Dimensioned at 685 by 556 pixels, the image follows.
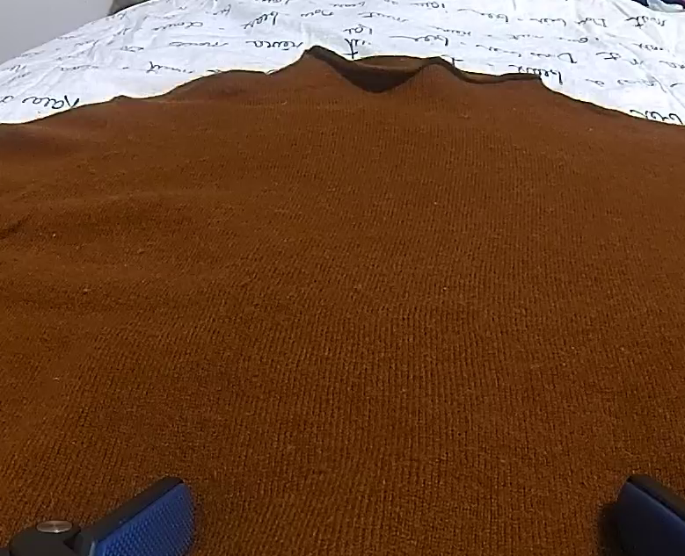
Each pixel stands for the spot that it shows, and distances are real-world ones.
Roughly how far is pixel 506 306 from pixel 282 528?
0.100 meters

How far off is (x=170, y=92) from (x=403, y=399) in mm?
283

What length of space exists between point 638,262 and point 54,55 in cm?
56.0

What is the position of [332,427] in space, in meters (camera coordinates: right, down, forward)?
(-0.003, 0.035, 0.153)

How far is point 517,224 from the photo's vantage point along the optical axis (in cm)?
24.1

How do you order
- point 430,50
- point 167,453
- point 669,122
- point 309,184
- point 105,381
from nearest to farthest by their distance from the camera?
point 167,453 < point 105,381 < point 309,184 < point 669,122 < point 430,50

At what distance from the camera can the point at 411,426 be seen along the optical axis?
0.500 feet

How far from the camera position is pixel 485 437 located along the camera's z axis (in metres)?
0.149

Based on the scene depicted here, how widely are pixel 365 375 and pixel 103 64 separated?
0.357 meters

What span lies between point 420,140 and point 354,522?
0.221 meters

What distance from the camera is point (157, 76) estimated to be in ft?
1.308

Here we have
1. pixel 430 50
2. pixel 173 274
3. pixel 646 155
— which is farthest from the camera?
pixel 430 50

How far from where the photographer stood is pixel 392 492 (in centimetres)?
13.6

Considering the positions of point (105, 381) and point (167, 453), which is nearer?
point (167, 453)

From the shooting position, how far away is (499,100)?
37.0 cm

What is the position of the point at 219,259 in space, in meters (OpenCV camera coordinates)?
(-0.041, -0.006, 0.217)

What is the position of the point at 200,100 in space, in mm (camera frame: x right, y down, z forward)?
(-84, -103, 367)

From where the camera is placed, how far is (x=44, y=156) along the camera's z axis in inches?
12.03

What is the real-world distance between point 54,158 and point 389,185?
0.169 meters

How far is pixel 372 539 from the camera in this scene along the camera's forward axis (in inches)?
4.94

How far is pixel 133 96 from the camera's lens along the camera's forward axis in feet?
1.263

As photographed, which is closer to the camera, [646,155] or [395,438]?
[395,438]
